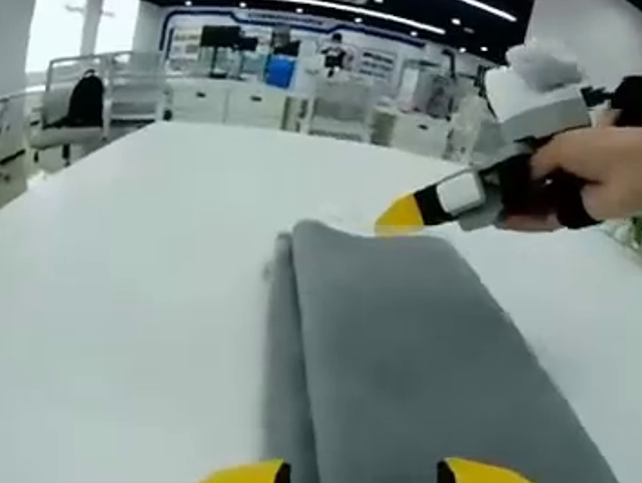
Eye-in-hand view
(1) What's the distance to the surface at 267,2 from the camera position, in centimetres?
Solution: ~557.2 centimetres
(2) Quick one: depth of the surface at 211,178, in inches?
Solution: ~22.0 inches
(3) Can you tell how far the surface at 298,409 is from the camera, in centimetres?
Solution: ~20.2 centimetres
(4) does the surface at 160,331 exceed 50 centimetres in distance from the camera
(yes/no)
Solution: no
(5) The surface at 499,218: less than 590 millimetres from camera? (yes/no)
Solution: yes
